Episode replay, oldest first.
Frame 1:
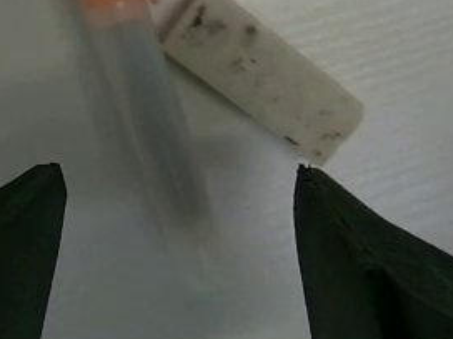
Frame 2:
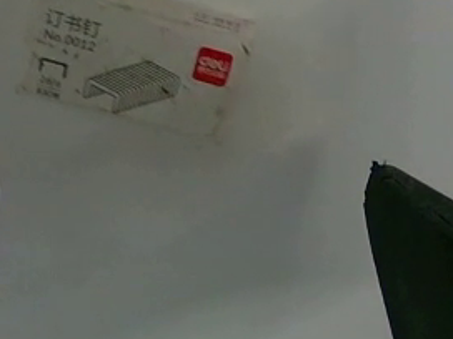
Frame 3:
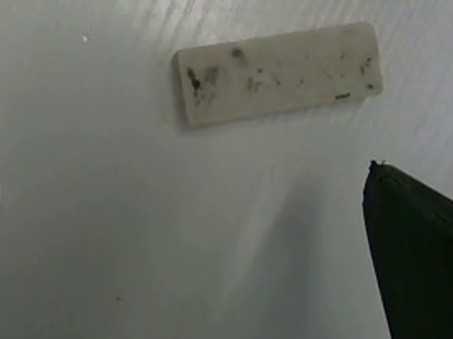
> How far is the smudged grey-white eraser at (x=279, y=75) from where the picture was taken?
17.1 centimetres or so.
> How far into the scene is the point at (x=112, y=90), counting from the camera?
About 17.5 centimetres.
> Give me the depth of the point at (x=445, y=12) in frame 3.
About 18.5 centimetres from the camera.
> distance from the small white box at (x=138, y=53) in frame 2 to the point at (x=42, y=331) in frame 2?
Just about 11.3 centimetres.
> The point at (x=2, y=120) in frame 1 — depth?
Maybe 16.6 centimetres.
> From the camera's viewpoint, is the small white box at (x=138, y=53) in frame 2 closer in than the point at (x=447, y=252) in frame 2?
no
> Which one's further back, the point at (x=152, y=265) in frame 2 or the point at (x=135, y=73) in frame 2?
The point at (x=152, y=265) in frame 2 is further.
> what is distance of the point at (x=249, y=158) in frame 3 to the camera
Around 18.3 centimetres.
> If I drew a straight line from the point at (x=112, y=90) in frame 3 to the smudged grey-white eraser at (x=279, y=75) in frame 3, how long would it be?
It's about 4.5 centimetres.
